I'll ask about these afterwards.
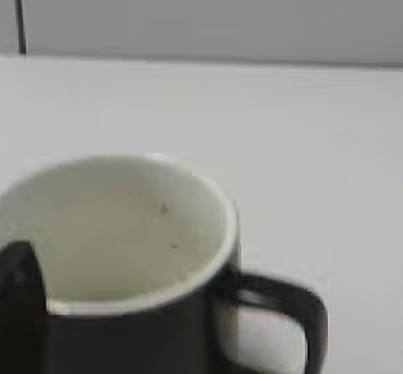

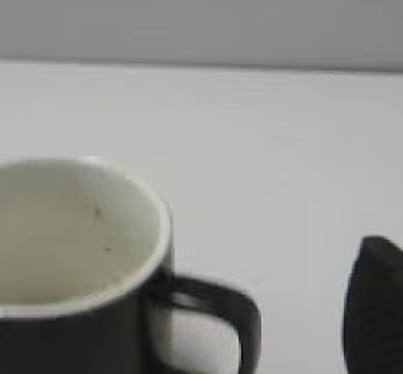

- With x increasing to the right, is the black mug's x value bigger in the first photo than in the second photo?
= yes
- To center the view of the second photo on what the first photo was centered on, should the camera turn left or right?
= left
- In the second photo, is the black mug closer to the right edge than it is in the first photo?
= no
